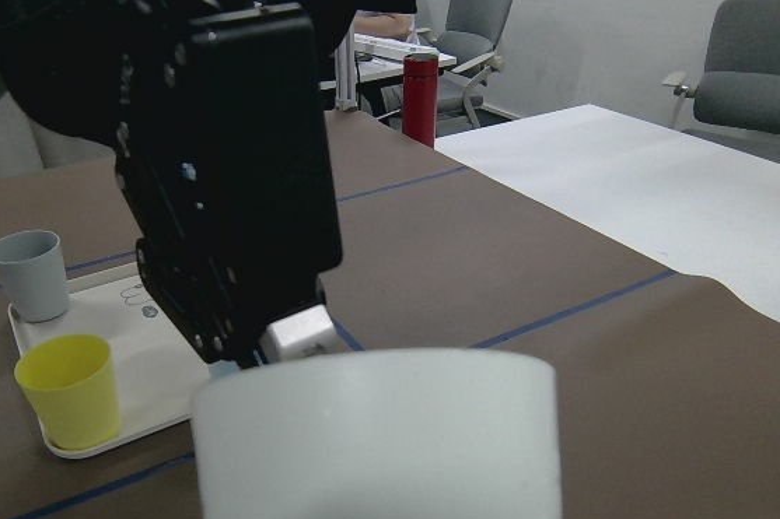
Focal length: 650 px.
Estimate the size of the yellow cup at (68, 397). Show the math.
Physical size: about 9.8 cm
Edge pixels: (58, 338), (77, 449)
Apparent size = sqrt((77 - 58)^2 + (449 - 338)^2) = 113 px
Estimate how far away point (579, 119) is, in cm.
155.3
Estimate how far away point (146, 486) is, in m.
0.531
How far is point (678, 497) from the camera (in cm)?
49.9
